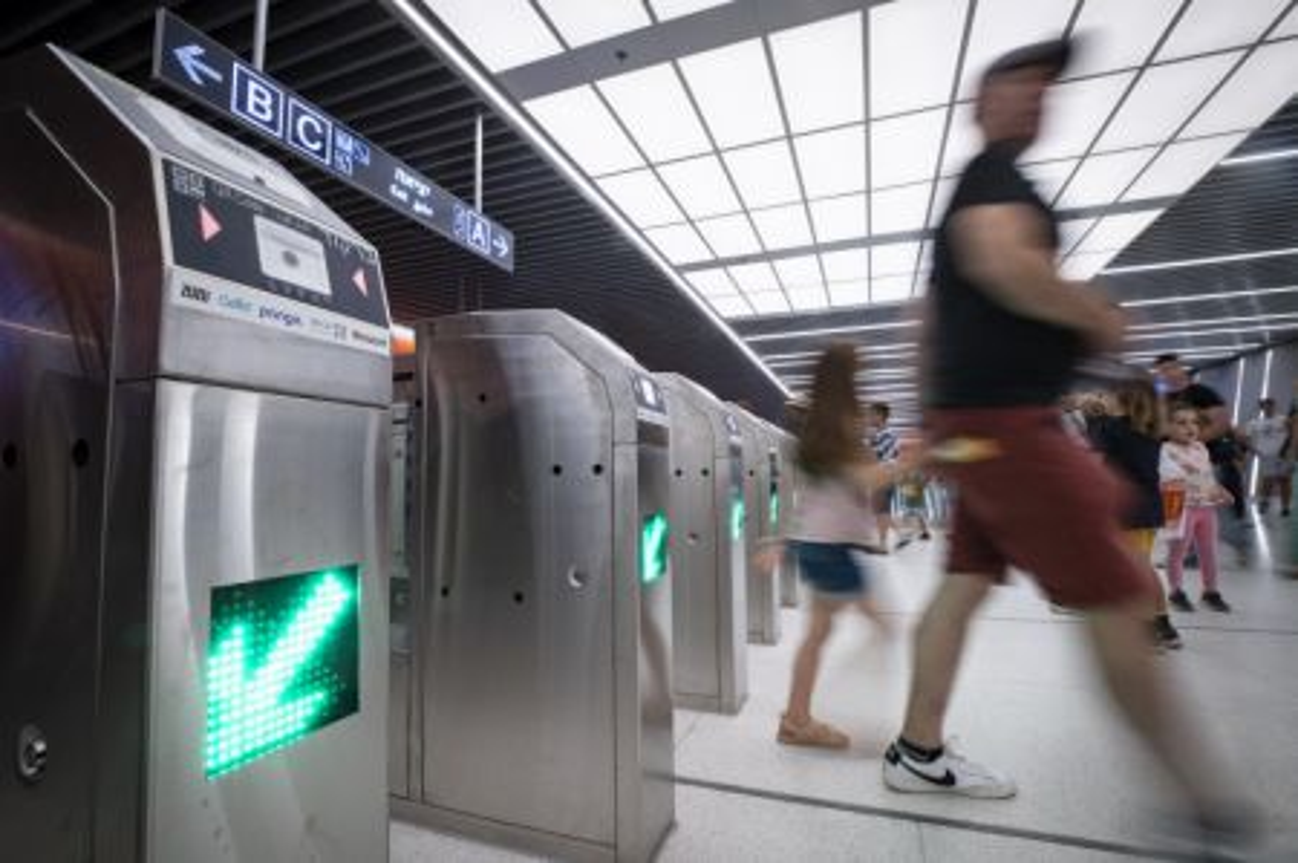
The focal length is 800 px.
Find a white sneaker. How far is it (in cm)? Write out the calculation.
Pixel: (944, 774)
Opposite edges: (884, 766), (1016, 786)
Apparent size = sqrt((1016 - 884)**2 + (786 - 766)**2) = 134 px
Real size ~ 32.0 cm
Depth = focal length * real size / apparent size = 800 * 32.0 / 134 = 191.0 cm
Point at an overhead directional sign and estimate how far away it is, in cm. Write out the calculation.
Pixel: (318, 137)
Opposite edges: (157, 38), (511, 255)
Apparent size = sqrt((511 - 157)**2 + (255 - 38)**2) = 415 px
Real size ~ 156.4 cm
Depth = focal length * real size / apparent size = 800 * 156.4 / 415 = 301.5 cm
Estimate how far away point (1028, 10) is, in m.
3.51
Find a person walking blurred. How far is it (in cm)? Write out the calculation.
Pixel: (1028, 457)
Opposite edges: (987, 70), (1016, 786)
Apparent size = sqrt((1016 - 987)**2 + (786 - 70)**2) = 717 px
Real size ~ 137.1 cm
Depth = focal length * real size / apparent size = 800 * 137.1 / 717 = 153.0 cm
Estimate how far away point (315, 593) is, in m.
1.15
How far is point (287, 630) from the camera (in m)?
1.12
